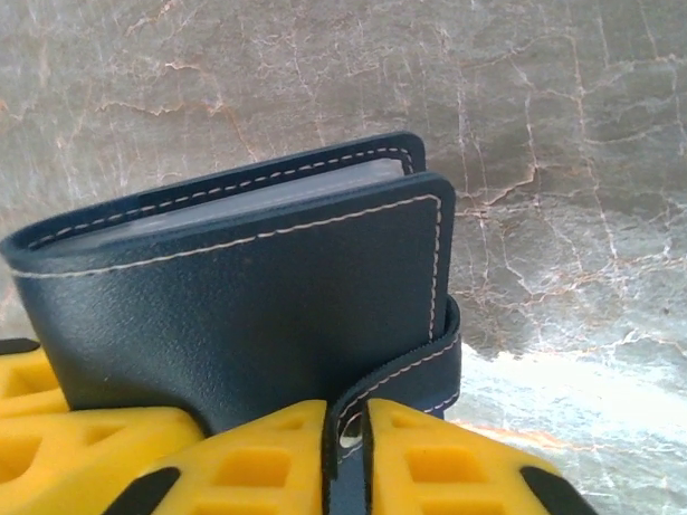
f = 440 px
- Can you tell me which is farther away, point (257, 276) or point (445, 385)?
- point (445, 385)
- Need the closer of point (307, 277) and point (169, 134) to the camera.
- point (307, 277)
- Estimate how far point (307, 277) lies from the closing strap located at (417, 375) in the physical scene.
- 3.7 cm
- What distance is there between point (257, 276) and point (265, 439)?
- 2.7 cm
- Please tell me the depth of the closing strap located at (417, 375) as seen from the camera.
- 9.5 cm
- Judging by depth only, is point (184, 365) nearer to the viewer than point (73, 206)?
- yes
